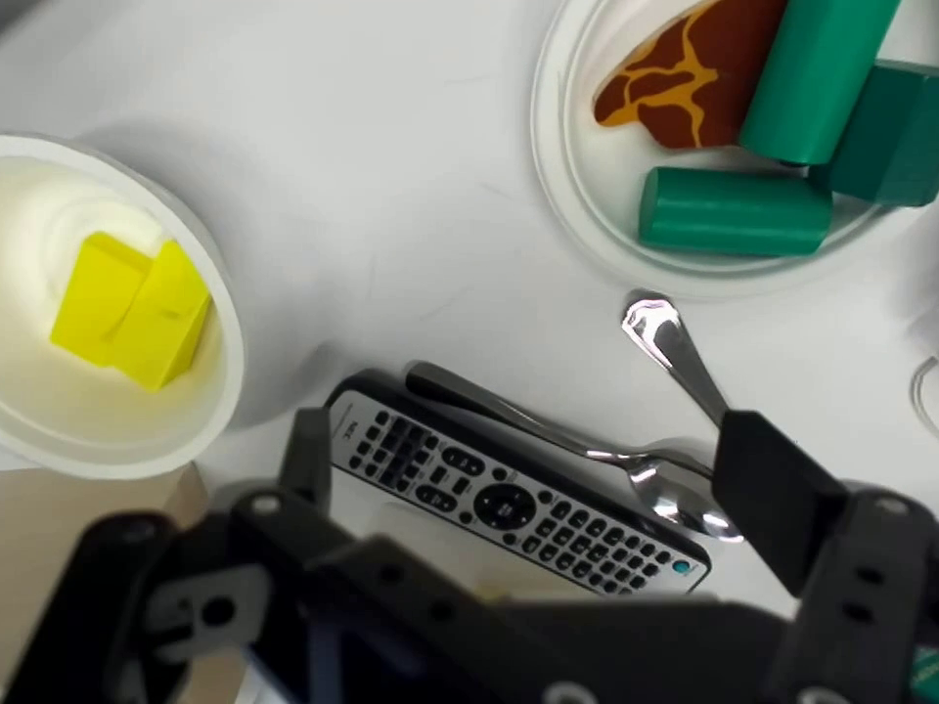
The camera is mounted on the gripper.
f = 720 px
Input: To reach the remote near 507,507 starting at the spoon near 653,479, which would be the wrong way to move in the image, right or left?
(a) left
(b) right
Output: (b)
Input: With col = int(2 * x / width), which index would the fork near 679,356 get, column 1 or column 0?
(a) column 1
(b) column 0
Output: (a)
